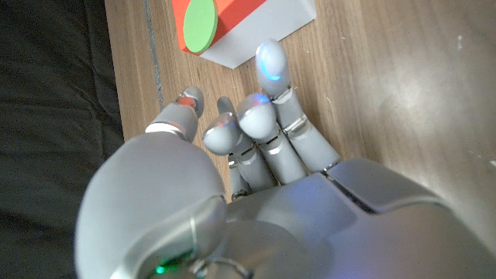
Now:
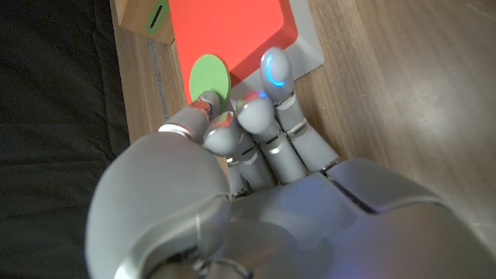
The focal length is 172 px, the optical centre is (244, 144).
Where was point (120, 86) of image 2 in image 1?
[107, 34]
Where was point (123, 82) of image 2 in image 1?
[110, 30]
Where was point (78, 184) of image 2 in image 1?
[63, 130]
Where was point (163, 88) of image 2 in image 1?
[153, 36]
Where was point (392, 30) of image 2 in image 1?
out of view
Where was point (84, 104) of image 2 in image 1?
[68, 47]
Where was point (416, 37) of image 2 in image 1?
out of view
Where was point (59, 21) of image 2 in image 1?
out of view
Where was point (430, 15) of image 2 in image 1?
out of view
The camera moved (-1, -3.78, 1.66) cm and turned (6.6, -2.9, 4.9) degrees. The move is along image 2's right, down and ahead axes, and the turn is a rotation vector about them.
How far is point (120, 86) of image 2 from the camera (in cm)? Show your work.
In image 1: (107, 34)
Lens distortion: small, but non-square pixels can throw off triangulation
Depth ≈ 58.6 cm
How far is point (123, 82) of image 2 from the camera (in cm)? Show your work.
In image 1: (110, 30)
Lens distortion: small, but non-square pixels can throw off triangulation
Depth ≈ 56.9 cm
